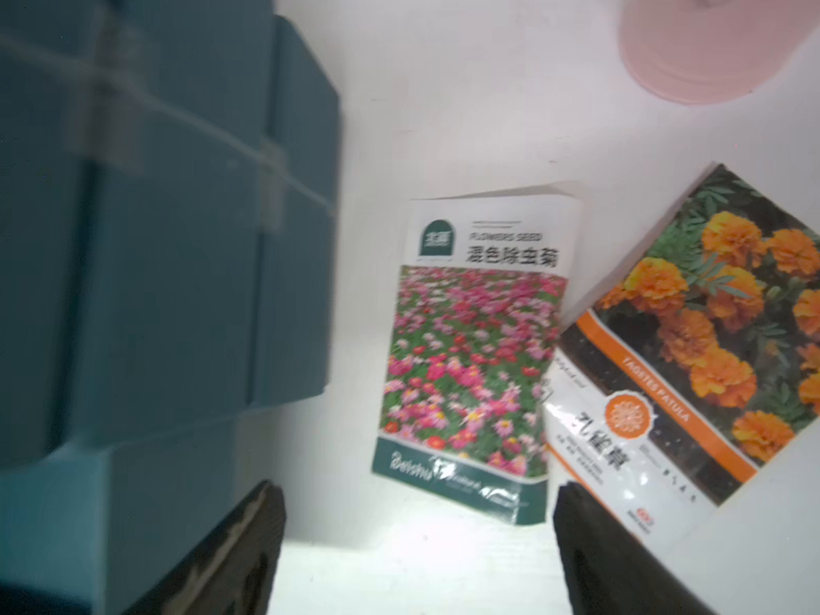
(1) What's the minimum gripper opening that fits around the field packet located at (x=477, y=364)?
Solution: 0.096 meters
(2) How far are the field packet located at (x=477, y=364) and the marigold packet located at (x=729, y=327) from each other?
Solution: 0.131 meters
